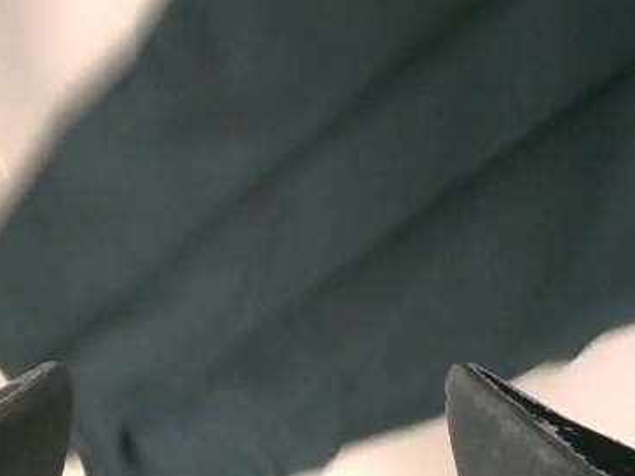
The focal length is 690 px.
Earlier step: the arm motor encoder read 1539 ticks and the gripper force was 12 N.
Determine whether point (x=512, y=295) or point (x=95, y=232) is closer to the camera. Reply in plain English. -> Of point (x=512, y=295) and point (x=95, y=232), nearest the camera position is point (x=512, y=295).
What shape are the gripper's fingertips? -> Rounded at the tips
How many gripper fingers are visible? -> There are two gripper fingers visible.
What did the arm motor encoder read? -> The arm motor encoder read 1539 ticks.
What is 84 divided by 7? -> 12
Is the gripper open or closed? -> It is open
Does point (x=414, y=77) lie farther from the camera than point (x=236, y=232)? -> no
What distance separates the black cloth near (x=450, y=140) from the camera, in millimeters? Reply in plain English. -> From the lens, the black cloth near (x=450, y=140) is about 219 millimeters away.
